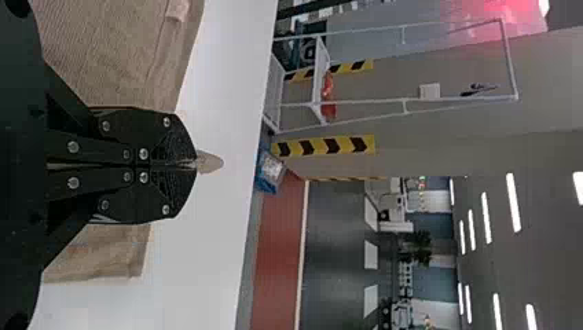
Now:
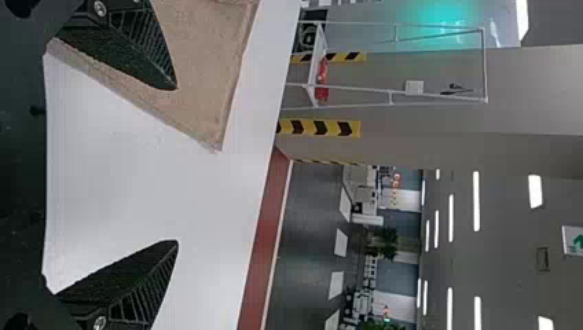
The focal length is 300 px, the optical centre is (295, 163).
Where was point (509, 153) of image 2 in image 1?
[549, 151]
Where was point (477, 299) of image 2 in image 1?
[530, 307]
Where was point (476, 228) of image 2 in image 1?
[517, 229]
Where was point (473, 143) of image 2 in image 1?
[505, 146]
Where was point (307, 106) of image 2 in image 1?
[314, 125]
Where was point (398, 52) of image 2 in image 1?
[407, 56]
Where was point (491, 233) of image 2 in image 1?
[536, 234]
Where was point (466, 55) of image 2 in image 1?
[485, 49]
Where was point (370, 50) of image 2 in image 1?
[377, 56]
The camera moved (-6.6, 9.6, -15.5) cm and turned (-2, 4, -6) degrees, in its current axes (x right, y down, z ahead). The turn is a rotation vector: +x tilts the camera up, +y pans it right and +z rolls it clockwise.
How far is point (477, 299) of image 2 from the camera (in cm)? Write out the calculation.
Same point in image 1: (530, 307)
Lens distortion: small
Without the rotation = (530, 307) rotated by (2, -4, 6) degrees = (480, 309)
Parallax in y = 309 − 299 = 10 px
Pixels from centre = 309 − 163 = 146 px
Depth = (focal length × move down − pixels from centre × move ahead) ÷ parallax = (300 × 9.6 − 146 × (-15.5)) ÷ 10 = (2880 − (-2263)) ÷ 10 = 5143 ÷ 10 = 514.3 cm
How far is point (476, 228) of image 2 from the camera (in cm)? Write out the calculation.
Same point in image 1: (517, 229)
Lens distortion: small
Without the rotation = (517, 229) rotated by (2, -4, 6) degrees = (478, 236)
Parallax in y = 236 − 228 = 8 px, too small to triangulate
Estimated depth ≈ 565.6 cm
